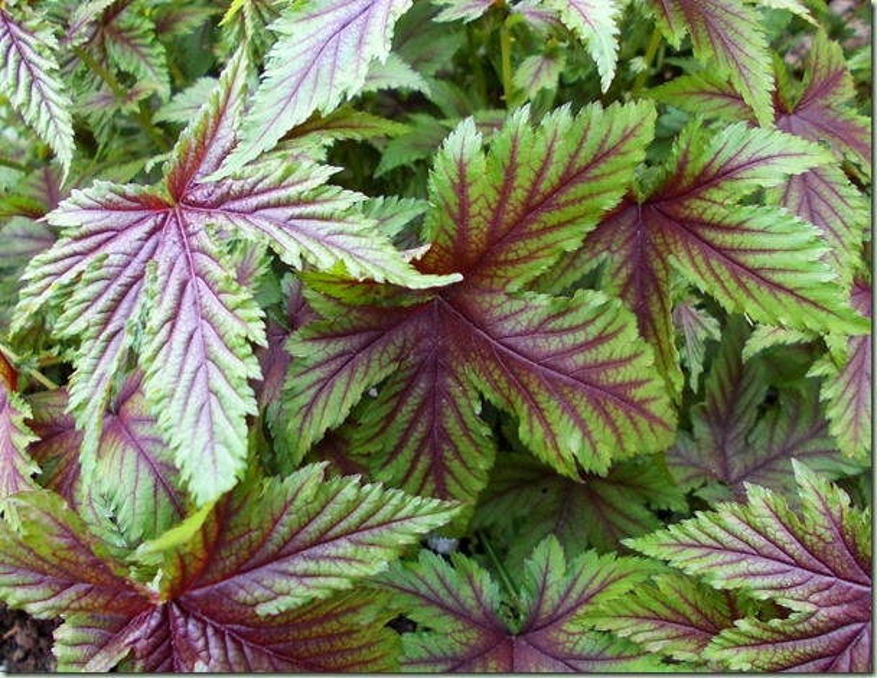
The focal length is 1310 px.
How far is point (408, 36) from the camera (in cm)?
51.2
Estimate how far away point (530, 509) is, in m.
0.458
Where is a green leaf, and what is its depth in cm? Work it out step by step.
Location: (528, 625)
Opposite edges: (375, 584), (652, 657)
Span in pixels = √((652 − 375)² + (657 − 584)²) = 286 px
True span ≈ 9.0 cm
Distance from the camera = focal length × true span ÷ span in pixels = 1310 × 9.0 ÷ 286 = 41.2 cm
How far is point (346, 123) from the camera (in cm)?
41.7
